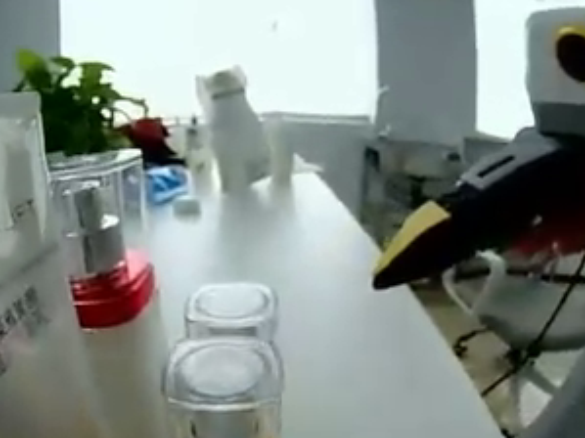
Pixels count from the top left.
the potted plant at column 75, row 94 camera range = 77.5cm
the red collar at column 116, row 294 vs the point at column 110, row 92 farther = the point at column 110, row 92
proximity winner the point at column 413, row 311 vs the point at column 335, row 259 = the point at column 413, row 311
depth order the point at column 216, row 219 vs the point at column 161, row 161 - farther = the point at column 161, row 161
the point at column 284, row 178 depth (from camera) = 101.3cm
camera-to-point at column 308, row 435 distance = 21.9cm
